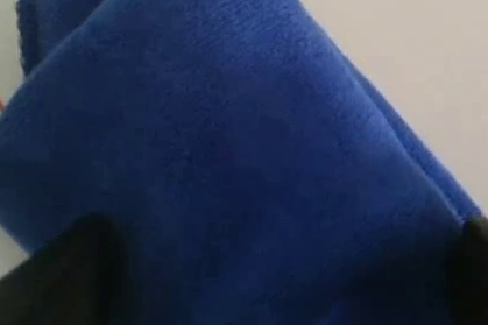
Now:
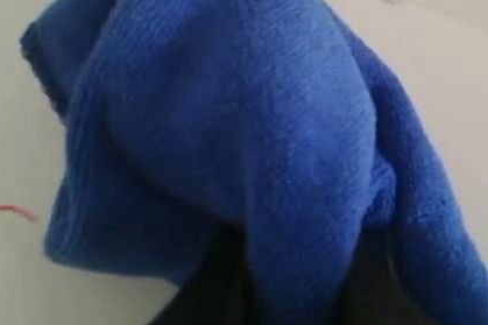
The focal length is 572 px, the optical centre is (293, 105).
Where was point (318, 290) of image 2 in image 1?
moved
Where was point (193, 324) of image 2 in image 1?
on the gripper
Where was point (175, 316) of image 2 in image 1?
on the gripper
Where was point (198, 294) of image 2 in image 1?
on the gripper
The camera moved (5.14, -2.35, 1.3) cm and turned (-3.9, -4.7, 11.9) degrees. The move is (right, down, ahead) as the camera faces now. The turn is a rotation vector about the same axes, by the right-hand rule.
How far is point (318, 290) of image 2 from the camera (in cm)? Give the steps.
Match in image 1: it moved, so can't triangulate
Estimated depth ≈ 9.2 cm
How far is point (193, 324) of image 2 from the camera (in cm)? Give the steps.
Match in image 1: it moves with the camera, so can't triangulate
Estimated depth ≈ 7.8 cm
